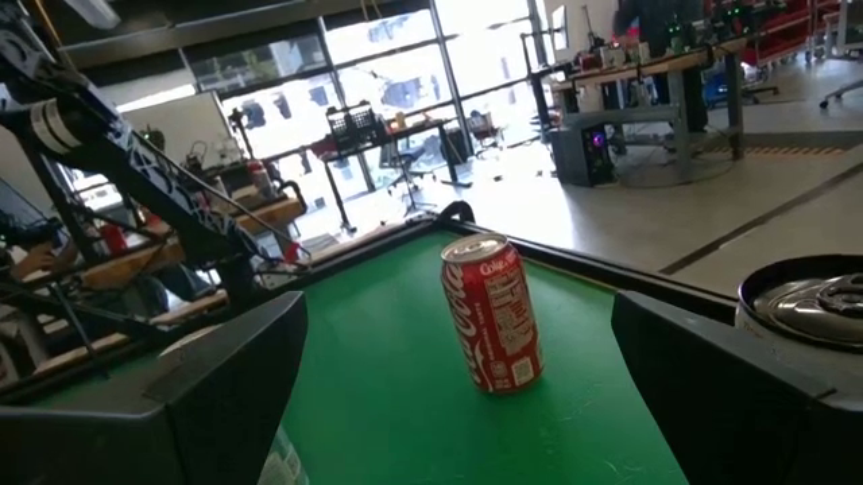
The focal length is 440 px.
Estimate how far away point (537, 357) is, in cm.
34.4
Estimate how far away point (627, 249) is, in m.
2.254
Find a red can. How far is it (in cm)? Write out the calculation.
Pixel: (492, 332)
Endpoints: (454, 324), (531, 302)
Span in the image = sqrt((531 - 454)^2 + (324 - 302)^2) = 80 px
Physical span: about 6.0 cm
Depth = focal length * physical span / span in the image = 440 * 6.0 / 80 = 33.0 cm
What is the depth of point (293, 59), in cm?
422.5
